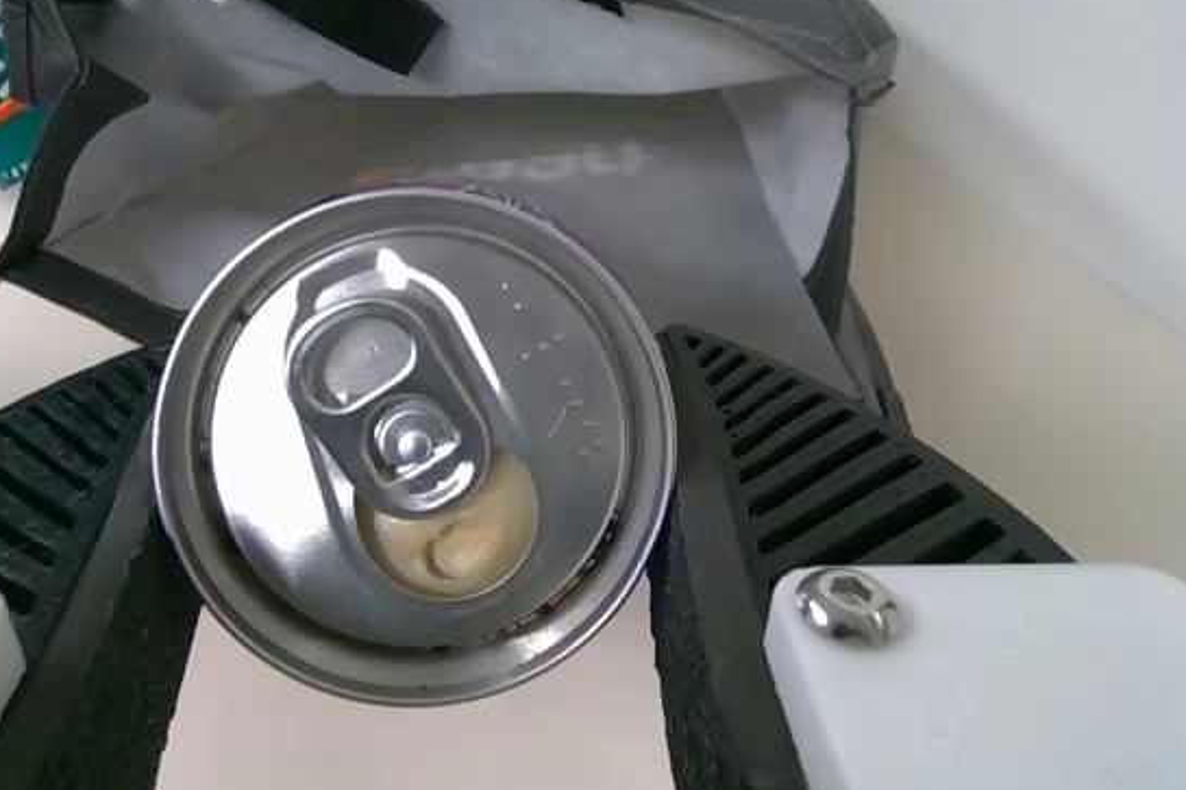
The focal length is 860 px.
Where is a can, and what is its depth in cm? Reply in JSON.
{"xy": [416, 423], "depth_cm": 8.6}
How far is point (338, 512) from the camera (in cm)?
8.9
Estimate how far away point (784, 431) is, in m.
0.092
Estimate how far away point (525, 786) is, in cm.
32.9
